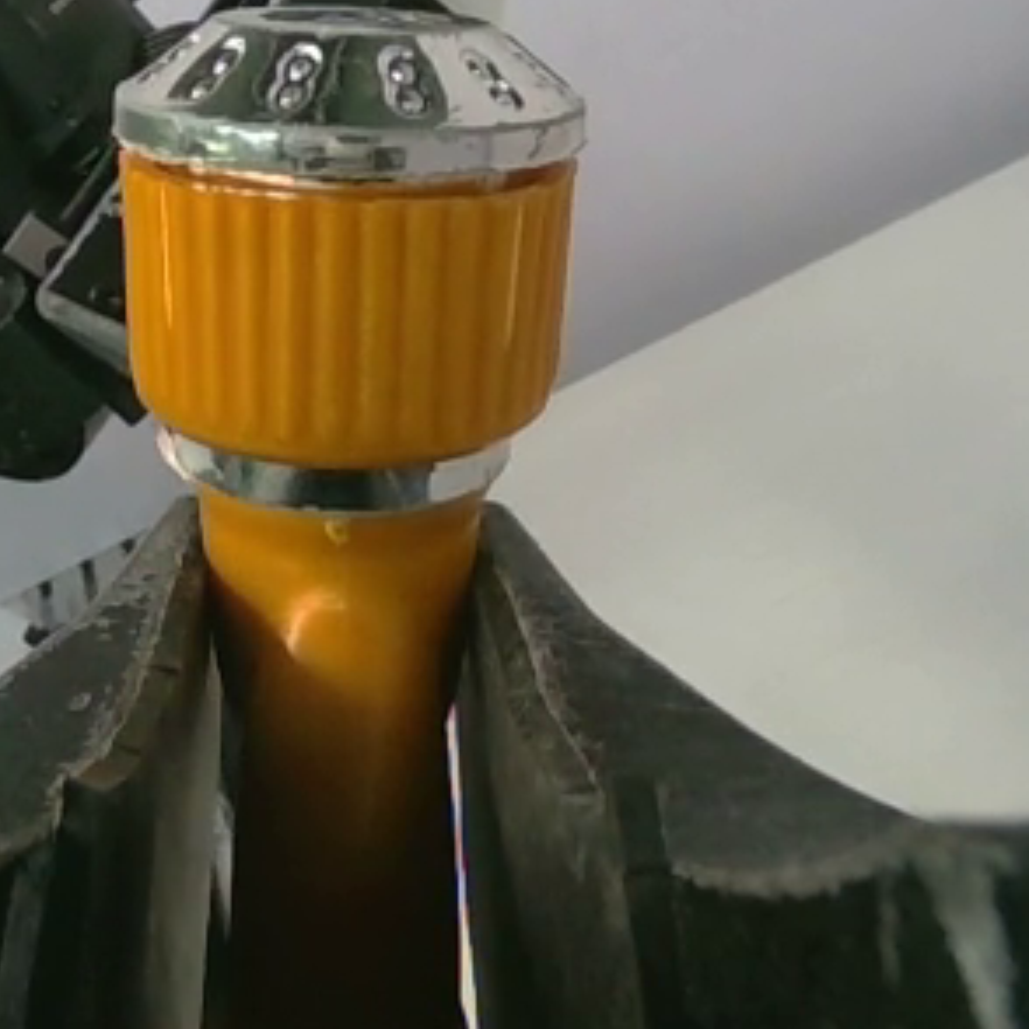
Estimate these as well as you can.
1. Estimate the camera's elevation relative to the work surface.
About 18.1 inches
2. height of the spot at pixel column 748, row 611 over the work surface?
About 0.0 inches
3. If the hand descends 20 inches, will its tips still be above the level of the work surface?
Nope
